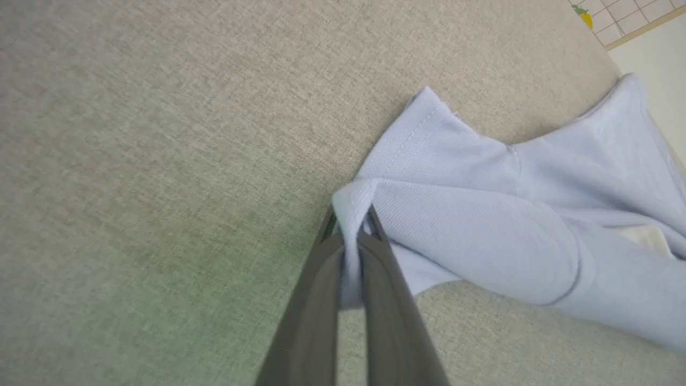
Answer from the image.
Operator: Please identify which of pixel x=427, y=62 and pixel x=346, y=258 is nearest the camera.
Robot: Pixel x=346, y=258.
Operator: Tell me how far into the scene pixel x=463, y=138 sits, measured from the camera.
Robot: 0.142 m.
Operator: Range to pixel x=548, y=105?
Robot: 0.183 m.
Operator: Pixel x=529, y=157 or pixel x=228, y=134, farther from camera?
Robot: Pixel x=529, y=157.
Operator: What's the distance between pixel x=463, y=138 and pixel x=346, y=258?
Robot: 0.102 m.
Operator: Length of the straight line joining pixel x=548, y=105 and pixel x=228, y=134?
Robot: 0.212 m.
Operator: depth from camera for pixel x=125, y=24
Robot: 0.095 m.
